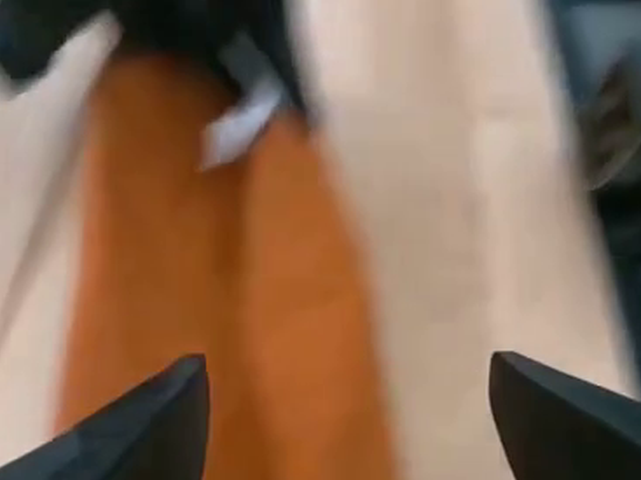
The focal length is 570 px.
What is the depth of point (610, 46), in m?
0.29
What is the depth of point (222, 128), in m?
0.24
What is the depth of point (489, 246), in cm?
22.6
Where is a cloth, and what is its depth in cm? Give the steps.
Pixel: (222, 278)
Opposite edges: (67, 359), (367, 307)
Apparent span = √((367 − 67)² + (359 − 307)²) = 304 px
Physical span ≈ 10.9 cm
Distance = focal length × physical span ÷ apparent span = 570 × 10.9 ÷ 304 = 20.4 cm
